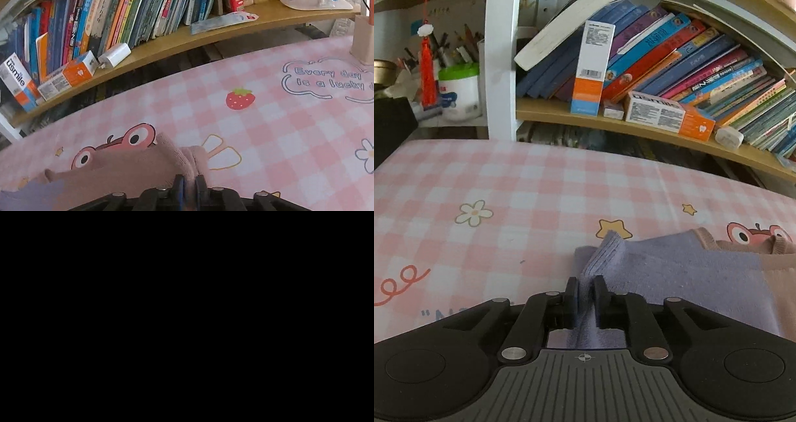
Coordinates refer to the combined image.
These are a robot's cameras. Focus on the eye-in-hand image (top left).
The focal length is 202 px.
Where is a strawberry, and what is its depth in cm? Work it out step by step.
Pixel: (240, 98)
Edges: (226, 99), (255, 99)
Size in pixels = 255 - 226 = 29 px
Physical size ~ 3.8 cm
Depth = focal length * physical size / size in pixels = 202 * 3.8 / 29 = 26.5 cm
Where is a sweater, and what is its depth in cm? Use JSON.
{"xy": [119, 175], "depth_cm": 18.0}
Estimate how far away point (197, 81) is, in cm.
30.2
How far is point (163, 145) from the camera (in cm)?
17.5
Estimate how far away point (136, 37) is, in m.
0.364
